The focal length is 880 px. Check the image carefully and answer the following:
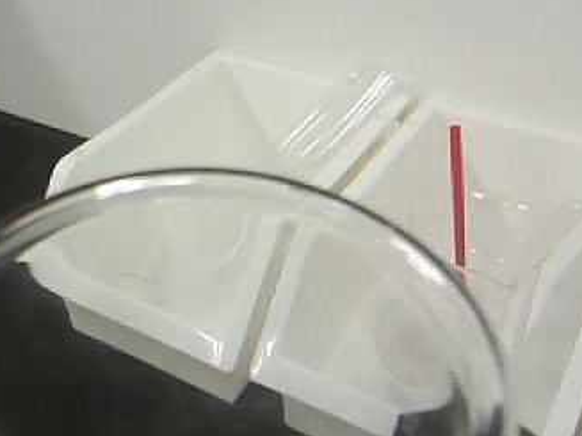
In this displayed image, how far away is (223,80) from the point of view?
658 mm

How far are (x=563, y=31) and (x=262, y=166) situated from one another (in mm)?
242

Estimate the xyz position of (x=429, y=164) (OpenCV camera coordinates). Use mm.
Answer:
(88, -34, 577)

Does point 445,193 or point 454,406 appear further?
point 445,193

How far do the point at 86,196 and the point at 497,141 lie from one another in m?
0.51

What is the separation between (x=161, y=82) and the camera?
0.72 metres

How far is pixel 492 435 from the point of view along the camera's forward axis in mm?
96

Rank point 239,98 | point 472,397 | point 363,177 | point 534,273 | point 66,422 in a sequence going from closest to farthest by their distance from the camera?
point 472,397, point 66,422, point 363,177, point 534,273, point 239,98

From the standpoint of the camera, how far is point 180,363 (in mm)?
521

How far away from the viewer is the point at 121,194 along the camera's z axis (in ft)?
0.38

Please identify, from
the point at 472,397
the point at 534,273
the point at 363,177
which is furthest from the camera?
the point at 534,273

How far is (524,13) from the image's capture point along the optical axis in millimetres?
555

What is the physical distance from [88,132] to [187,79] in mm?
185

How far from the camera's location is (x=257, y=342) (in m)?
0.49

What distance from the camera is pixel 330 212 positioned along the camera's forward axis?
0.380 ft

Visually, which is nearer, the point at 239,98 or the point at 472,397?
the point at 472,397

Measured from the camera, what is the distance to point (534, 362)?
0.54 meters

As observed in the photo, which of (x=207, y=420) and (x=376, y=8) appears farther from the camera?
(x=376, y=8)

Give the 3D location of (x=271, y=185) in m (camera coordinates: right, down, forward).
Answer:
(-0.003, -0.004, 0.120)

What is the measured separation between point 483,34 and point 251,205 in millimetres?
485

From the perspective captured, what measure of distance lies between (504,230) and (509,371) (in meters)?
0.10

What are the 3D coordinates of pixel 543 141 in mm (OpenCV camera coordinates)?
(159, -48, 584)

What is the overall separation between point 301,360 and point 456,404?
1.272 feet
